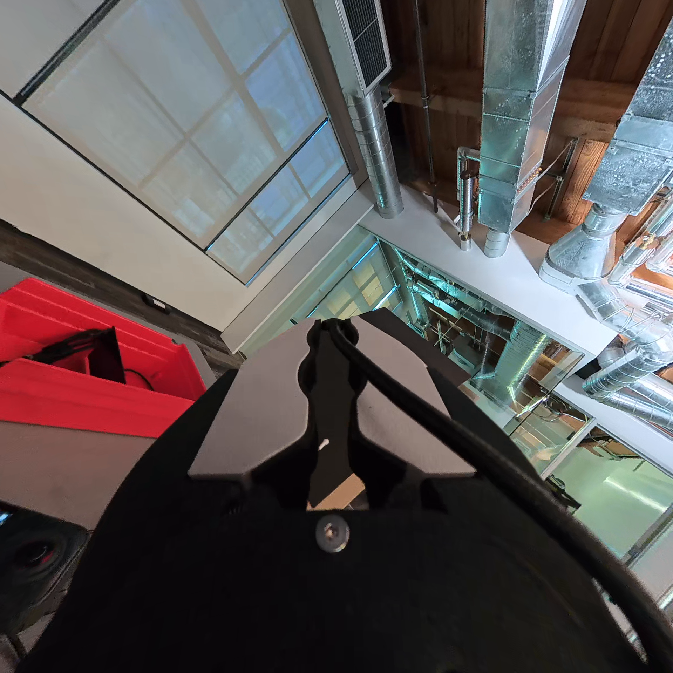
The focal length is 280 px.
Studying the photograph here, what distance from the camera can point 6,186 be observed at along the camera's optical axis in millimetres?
1935

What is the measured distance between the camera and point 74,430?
16.24 inches

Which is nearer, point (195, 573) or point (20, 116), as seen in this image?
point (195, 573)

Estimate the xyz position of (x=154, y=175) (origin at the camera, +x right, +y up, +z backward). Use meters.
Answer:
(-1.605, 1.413, -2.483)

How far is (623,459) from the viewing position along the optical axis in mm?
4556

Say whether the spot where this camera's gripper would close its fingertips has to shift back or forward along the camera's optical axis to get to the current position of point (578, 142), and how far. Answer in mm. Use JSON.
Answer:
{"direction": "forward", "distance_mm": 2028}

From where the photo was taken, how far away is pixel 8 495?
0.302 meters

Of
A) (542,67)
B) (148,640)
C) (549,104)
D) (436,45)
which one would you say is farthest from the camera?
(436,45)

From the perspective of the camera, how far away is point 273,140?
2.933 metres

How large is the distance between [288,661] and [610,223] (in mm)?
2718

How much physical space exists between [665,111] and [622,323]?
4.767ft

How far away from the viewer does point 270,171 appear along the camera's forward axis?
3.098m

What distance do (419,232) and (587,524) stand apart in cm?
404.1

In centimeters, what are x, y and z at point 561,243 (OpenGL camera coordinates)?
(183.0, 76.1, -230.2)

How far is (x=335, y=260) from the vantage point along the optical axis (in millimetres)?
3981

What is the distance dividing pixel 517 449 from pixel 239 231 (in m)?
3.624

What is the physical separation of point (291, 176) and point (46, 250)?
2.366 meters

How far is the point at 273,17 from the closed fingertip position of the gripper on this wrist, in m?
3.496

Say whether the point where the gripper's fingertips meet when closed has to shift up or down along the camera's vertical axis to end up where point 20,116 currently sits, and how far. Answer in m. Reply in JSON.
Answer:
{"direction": "up", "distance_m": 1.401}

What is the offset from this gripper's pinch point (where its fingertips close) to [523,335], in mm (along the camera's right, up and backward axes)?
(2500, 5, -3634)

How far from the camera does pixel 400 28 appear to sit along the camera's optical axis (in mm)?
2486

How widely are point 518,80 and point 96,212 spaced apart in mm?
3063

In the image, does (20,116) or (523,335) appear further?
(523,335)

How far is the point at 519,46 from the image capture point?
4.555 feet

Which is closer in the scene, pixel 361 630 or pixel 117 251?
pixel 361 630

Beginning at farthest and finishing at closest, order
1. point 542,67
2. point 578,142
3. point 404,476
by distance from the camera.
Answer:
point 578,142, point 542,67, point 404,476

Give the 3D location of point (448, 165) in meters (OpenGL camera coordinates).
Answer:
(1.318, 2.016, -3.324)
